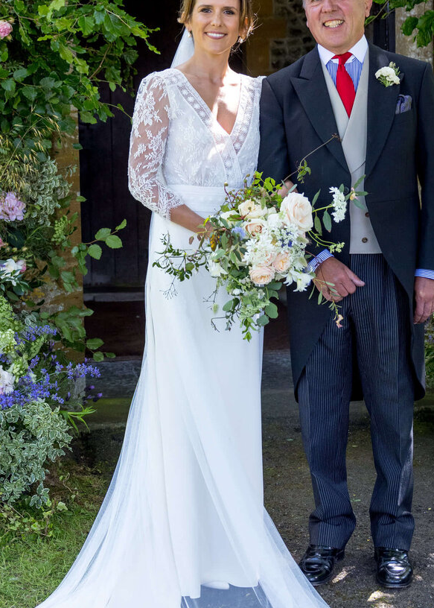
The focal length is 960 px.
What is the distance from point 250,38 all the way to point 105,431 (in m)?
3.94

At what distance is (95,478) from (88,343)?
59cm

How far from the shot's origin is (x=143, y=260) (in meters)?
8.19

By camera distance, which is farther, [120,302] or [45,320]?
[120,302]

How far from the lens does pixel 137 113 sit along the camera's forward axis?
308 cm

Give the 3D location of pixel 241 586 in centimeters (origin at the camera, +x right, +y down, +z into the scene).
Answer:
(7, 86, 300)

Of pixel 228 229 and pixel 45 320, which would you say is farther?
pixel 45 320

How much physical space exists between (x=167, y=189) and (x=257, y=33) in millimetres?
4904

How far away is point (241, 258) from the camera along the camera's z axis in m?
2.78

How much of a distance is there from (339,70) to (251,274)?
0.80 meters

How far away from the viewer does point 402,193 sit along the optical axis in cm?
306

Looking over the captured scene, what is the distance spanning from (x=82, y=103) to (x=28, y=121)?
24 cm

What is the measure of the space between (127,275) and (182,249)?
5.13 metres

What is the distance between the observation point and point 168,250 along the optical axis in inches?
117

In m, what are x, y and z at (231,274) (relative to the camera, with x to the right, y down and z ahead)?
(0.04, -0.09, 2.78)

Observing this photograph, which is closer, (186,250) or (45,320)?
(186,250)

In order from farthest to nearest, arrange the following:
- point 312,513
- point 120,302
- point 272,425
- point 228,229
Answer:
point 120,302
point 272,425
point 312,513
point 228,229

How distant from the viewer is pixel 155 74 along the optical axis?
3.05 metres

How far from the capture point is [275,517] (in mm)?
3880

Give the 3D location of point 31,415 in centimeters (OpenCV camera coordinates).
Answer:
(-71, 42, 368)

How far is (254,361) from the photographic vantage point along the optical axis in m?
3.12

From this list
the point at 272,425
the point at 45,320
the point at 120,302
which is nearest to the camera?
the point at 45,320

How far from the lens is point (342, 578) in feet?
10.6
